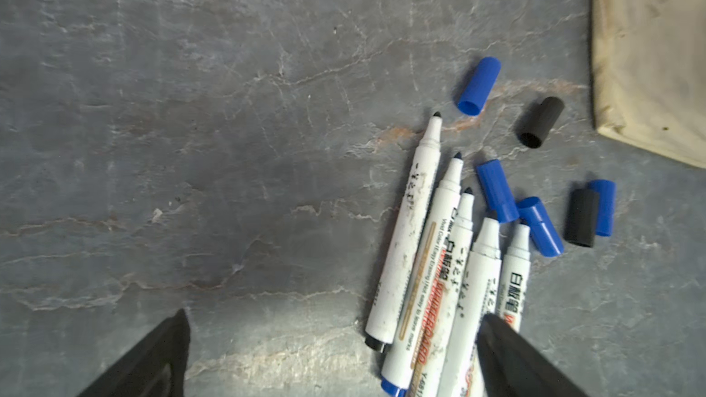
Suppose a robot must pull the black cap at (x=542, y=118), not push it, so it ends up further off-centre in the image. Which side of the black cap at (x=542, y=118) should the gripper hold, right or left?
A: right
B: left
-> A
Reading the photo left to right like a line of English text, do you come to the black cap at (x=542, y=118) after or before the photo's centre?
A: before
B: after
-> B
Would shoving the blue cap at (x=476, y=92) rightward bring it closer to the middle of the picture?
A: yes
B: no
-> B
